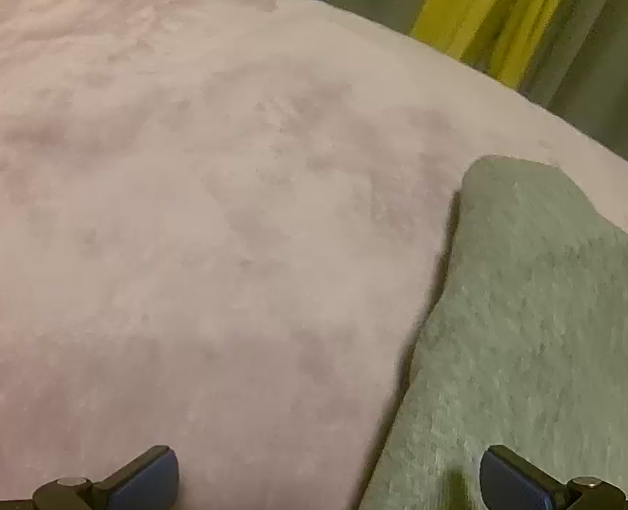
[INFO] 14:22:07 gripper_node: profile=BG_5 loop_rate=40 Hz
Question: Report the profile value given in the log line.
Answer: The profile value is BG_5.

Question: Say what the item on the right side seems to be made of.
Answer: soft, fuzzy fabric

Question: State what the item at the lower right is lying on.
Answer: on the pink plush cover

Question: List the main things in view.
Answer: pink plush cover, grey-green cloth, yellow item, gripper fingers

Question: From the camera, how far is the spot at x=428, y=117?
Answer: 38.3 centimetres

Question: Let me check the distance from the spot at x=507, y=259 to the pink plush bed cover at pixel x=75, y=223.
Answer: 20.0 centimetres

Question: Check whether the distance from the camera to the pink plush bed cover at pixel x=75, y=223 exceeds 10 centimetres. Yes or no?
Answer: yes

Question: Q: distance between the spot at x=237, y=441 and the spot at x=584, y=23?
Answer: 109.5 centimetres

